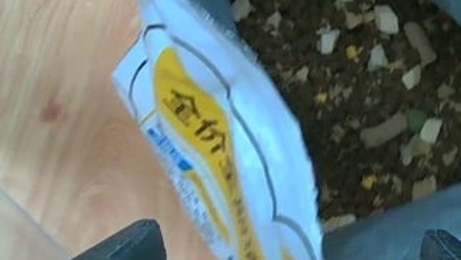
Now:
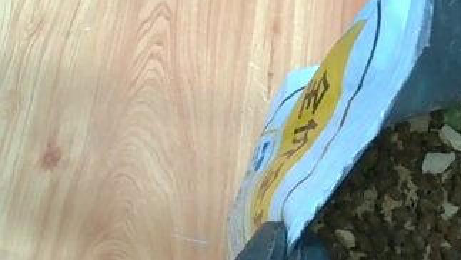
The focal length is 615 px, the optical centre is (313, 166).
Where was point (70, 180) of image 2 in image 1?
[67, 132]
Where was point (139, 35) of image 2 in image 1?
[135, 10]
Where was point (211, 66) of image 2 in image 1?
hidden
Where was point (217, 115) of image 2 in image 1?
hidden
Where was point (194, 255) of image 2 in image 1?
[177, 199]
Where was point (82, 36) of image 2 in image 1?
[84, 10]
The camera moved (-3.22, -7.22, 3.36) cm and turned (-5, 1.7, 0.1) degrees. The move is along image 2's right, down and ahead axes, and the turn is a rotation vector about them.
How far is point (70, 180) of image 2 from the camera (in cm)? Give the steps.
Match in image 1: (67, 132)
Lens distortion: small
Corrected for the turn = (67, 132) rotated by (5, -1.7, -0.1) degrees = (43, 77)
Shift in y = 77 - 180 = -103 px
Pixels from centre = 77 - 166 = -89 px
Depth = (focal length * move down - pixels from centre * move ahead) / shift = (615 * (-7.22) - (-89) * 3.36) / (-103) = (-4440.3 - (-299.04)) / (-103) = -4141.26 / (-103) = 40.2 cm
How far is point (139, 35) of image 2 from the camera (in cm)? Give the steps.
Match in image 1: (135, 10)
Lens distortion: small
Corrected for the turn = (135, 10) rotated by (5, -1.7, -0.1) degrees = (110, -50)
Shift in y = -50 - 35 = -85 px
Pixels from centre = -50 - 166 = -216 px
Depth = (focal length * move down - pixels from centre * move ahead) / shift = (615 * (-7.22) - (-216) * 3.36) / (-85) = (-4440.3 - (-725.76)) / (-85) = -3714.54 / (-85) = 43.7 cm
